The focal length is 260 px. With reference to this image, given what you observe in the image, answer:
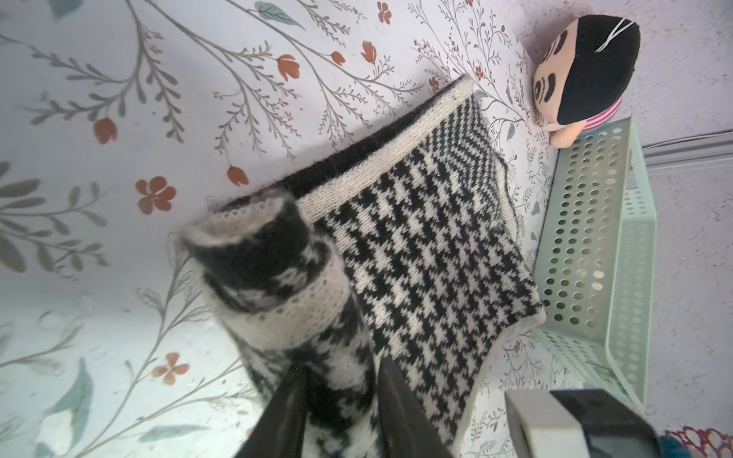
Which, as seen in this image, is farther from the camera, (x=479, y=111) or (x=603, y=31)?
(x=603, y=31)

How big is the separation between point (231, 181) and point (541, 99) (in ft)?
1.287

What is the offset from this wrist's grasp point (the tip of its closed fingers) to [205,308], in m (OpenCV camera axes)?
(-0.072, -0.013, 0.033)

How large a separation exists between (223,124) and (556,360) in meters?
0.488

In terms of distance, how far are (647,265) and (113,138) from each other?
0.733 meters

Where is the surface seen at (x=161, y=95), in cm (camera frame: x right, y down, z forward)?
(-9.0, -5.9, 12.3)

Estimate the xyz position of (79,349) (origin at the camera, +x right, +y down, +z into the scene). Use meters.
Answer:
(-0.109, 0.046, 0.103)

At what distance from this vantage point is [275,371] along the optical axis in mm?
89

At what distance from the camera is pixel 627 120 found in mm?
354

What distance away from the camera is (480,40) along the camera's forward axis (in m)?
0.272

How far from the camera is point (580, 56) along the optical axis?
0.295 metres

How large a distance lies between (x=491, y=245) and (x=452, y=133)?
115 millimetres

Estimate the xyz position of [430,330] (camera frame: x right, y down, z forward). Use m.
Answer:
(0.066, 0.079, 0.207)

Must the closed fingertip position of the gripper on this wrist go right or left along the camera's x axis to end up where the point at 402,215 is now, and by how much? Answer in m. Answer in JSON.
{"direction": "right", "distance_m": 0.040}

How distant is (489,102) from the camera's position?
28.4 cm

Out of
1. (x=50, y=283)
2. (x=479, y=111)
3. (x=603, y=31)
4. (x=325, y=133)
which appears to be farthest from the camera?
(x=603, y=31)

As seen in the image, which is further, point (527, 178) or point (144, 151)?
point (527, 178)

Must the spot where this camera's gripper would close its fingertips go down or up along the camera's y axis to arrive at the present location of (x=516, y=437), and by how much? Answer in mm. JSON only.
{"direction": "down", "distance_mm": 42}

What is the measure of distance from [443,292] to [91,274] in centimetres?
22.1

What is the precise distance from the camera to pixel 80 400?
0.103 meters

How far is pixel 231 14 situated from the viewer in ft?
0.463

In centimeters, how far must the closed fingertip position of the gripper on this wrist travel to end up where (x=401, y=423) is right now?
3.3

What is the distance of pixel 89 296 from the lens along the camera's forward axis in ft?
0.345

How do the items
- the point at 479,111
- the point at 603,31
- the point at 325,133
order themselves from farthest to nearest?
the point at 603,31 > the point at 479,111 > the point at 325,133

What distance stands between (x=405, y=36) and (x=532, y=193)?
265 mm

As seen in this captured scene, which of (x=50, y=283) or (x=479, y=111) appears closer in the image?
(x=50, y=283)

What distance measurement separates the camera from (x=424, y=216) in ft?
0.673
